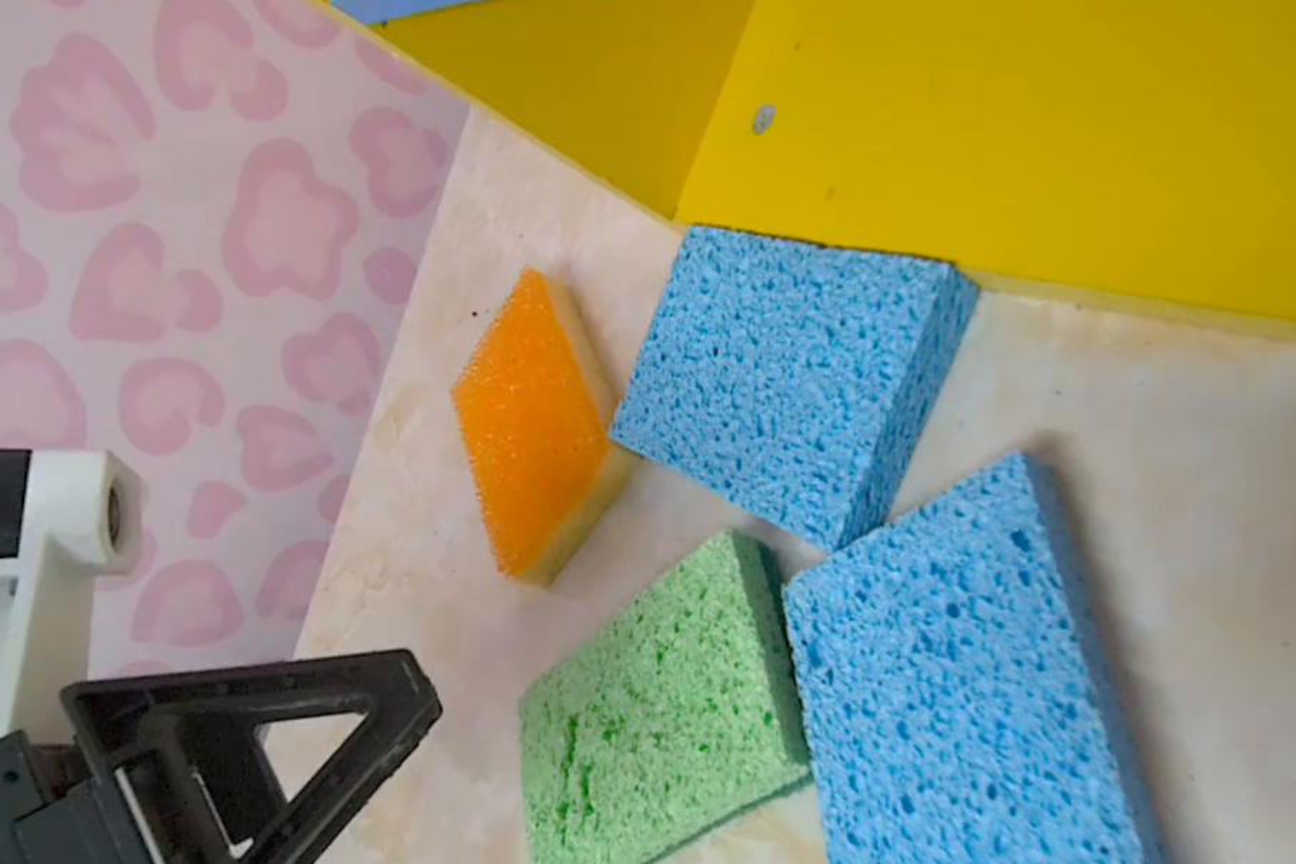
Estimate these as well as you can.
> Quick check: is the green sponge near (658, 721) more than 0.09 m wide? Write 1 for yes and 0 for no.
0
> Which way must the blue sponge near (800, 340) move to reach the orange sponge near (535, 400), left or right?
Left
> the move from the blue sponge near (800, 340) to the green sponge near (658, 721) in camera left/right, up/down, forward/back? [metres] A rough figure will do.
0.04 m left, 0.11 m down and 0.01 m forward
